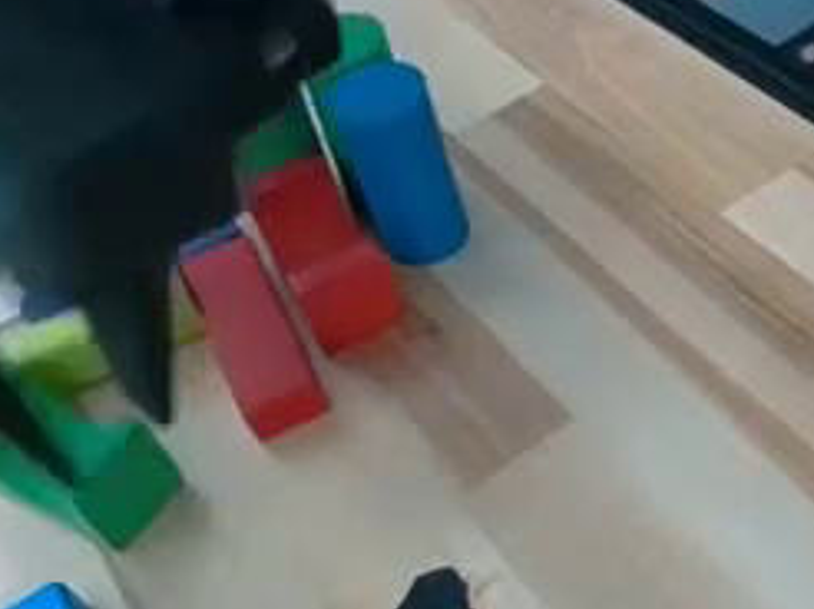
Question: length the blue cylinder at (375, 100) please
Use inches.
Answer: Around 2.5 inches.

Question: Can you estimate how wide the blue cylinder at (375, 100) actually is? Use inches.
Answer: Around 1.1 inches.

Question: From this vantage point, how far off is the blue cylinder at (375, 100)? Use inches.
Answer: Around 12.6 inches.

